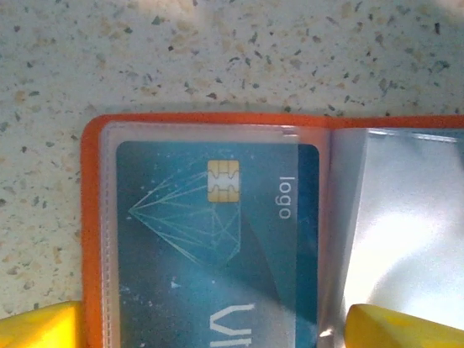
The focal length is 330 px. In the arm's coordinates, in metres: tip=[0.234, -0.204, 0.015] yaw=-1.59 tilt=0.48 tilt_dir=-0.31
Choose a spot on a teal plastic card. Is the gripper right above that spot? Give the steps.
Teal plastic card: at (195, 252)
Spot straight below the gripper: (216, 321)
Error right in the image ≈ -0.006 m
Error up in the image ≈ 0.021 m
Image right, in the arm's axes = (cos(yaw), sin(yaw)) = (cos(-1.59), sin(-1.59)) = (-0.019, -1.000)
Image up, in the arm's axes = (-sin(yaw), cos(yaw)) = (1.000, -0.019)
Move = error right · image right + error up · image up = -0.006 · (-0.019, -1.000) + 0.021 · (1.000, -0.019) = (0.021, 0.006) m
Target = tip + move = (0.234, -0.204) + (0.021, 0.006) = (0.255, -0.198) m
Distance to move = √(0.021² + 0.006²) = 0.022 m
Lined up (within 0.02 m)? 0.022 ≥ 0.02, so no
